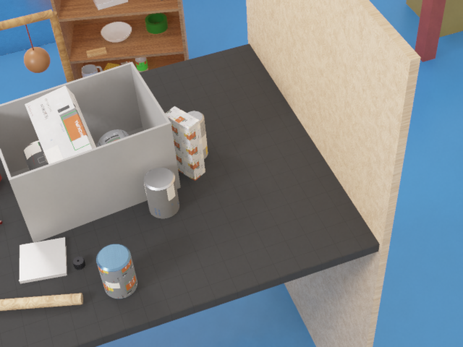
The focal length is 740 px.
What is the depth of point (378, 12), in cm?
142.3
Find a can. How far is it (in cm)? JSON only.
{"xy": [161, 192], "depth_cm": 172.7}
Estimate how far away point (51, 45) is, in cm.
383.6
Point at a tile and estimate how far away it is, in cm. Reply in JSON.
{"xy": [43, 260], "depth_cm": 171.9}
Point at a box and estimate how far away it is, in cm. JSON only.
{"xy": [187, 143], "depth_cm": 179.4}
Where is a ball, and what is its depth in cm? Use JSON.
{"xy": [37, 60], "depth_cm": 188.5}
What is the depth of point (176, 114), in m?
1.79
